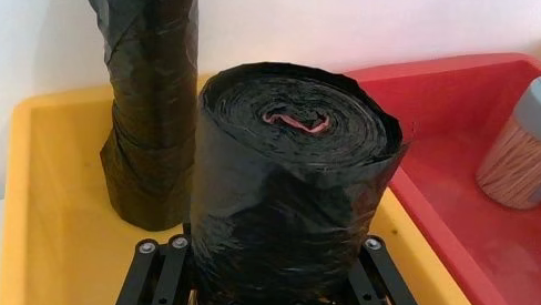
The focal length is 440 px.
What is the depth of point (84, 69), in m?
0.26
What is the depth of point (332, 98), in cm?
11.6
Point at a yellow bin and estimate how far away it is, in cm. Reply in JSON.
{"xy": [68, 246], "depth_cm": 26.1}
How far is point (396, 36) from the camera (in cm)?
31.3
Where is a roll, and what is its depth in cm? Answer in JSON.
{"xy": [299, 154], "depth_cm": 9.9}
